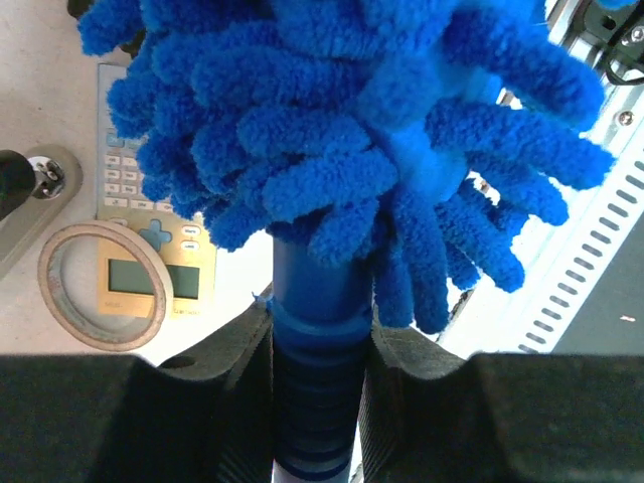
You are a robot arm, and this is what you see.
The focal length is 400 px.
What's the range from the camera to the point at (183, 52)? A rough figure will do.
0.07 m
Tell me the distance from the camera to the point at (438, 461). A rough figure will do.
0.05 m
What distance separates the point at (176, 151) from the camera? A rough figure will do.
0.08 m
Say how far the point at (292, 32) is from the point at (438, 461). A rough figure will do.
0.07 m
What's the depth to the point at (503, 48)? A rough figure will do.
0.06 m
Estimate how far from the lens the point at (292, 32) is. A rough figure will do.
0.06 m
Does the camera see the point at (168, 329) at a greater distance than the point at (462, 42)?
Yes
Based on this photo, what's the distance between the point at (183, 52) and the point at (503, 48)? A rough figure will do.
0.05 m
